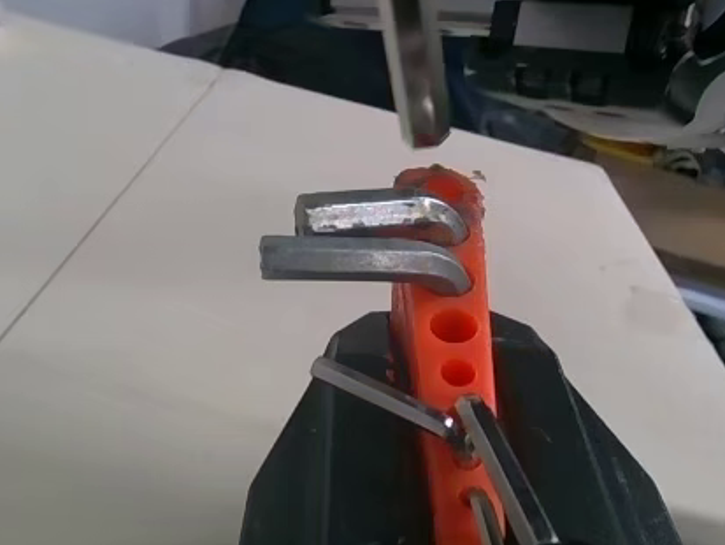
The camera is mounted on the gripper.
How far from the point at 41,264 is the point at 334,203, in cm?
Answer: 30.3 cm
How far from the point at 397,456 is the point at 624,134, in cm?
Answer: 10.0 cm
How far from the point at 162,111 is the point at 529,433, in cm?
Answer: 49.8 cm
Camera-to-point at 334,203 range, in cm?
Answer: 7.0 cm
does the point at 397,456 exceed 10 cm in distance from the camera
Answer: No
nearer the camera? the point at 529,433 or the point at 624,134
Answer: The point at 529,433
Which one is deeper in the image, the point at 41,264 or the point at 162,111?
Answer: The point at 162,111
